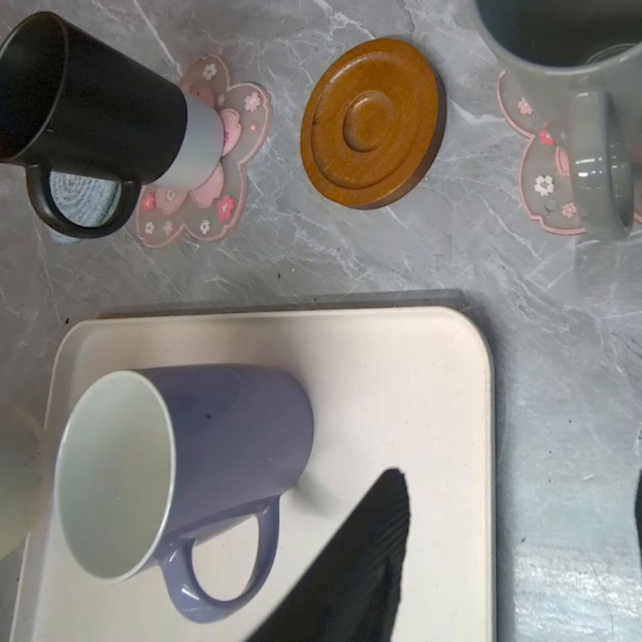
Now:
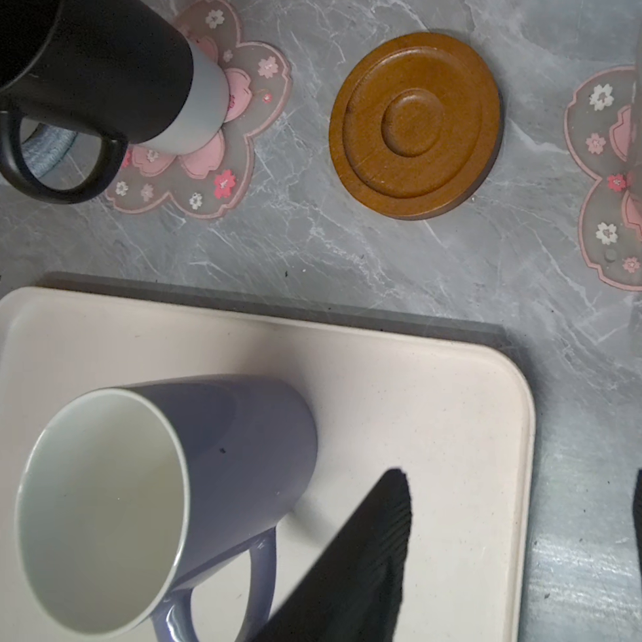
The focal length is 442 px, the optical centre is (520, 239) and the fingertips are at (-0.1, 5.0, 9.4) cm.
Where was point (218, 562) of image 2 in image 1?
[221, 519]
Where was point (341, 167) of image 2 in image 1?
[312, 172]
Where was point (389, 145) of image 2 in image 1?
[350, 145]
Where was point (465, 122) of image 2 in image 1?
[410, 110]
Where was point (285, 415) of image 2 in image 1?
[284, 397]
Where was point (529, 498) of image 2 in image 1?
[497, 446]
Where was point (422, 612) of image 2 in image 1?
[413, 566]
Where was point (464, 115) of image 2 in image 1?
[409, 105]
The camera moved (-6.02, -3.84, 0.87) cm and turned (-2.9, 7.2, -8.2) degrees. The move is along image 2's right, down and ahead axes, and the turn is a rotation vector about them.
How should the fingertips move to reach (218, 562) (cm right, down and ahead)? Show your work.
Match in image 1: (221, 519)
Lens distortion: small
Without the rotation = (221, 519) rotated by (2.9, -7.2, 8.2) degrees = (103, 464)
Shift in x = 103 - 218 = -115 px
Pixels from centre = 103 - 520 = -417 px
Depth = (focal length · move right - pixels from centre · move ahead) / shift = (442 · (-6.02) - (-417) · 0.87) / (-115) = (-2660.84 - (-362.79)) / (-115) = -2298.05 / (-115) = 20.0 cm
Right of the camera ≈ -13.7 cm
Down from the camera ≈ 13.7 cm
Offset = (right, down, depth) - fingertips = (-13.7, 13.7, 20.0) - (-0.1, 5.0, 9.4) = (-13.6, 8.7, 10.6) cm
Between the fingers? no
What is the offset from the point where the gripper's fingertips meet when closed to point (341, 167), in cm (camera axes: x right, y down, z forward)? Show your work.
Match in image 1: (312, 172)
Lens distortion: small
Without the rotation = (312, 172) rotated by (2.9, -7.2, 8.2) degrees = (252, 108)
Shift in x = 252 - 341 = -89 px
Pixels from centre = 252 - 520 = -268 px
Depth = (focal length · move right - pixels from centre · move ahead) / shift = (442 · (-6.02) - (-268) · 0.87) / (-89) = (-2660.84 - (-233.16)) / (-89) = -2427.68 / (-89) = 27.3 cm
Right of the camera ≈ -11.1 cm
Down from the camera ≈ -4.2 cm
Offset = (right, down, depth) - fingertips = (-11.1, -4.2, 27.3) - (-0.1, 5.0, 9.4) = (-11.0, -9.2, 17.9) cm
Between the fingers? no
